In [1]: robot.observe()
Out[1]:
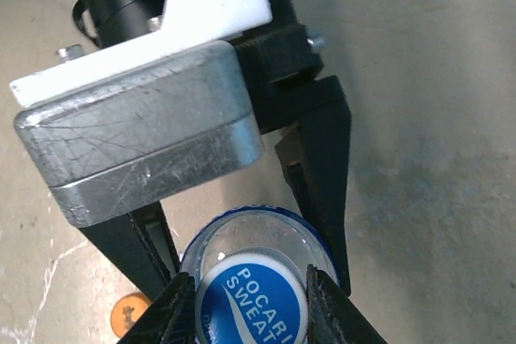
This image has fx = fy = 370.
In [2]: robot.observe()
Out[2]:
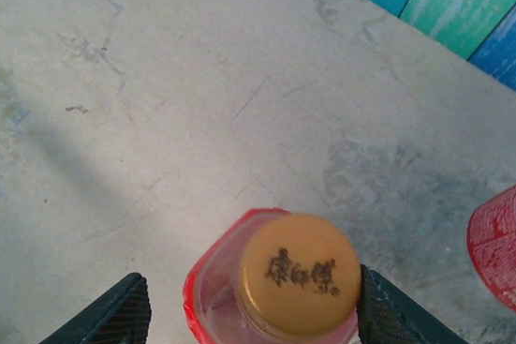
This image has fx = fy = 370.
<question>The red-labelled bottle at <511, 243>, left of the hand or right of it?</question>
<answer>right</answer>
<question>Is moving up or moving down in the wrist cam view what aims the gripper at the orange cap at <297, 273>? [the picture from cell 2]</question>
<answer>up</answer>
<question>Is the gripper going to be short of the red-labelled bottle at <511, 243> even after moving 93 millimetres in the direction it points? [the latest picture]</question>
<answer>No</answer>
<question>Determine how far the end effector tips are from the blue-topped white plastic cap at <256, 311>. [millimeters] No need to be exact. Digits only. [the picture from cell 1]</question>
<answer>6</answer>
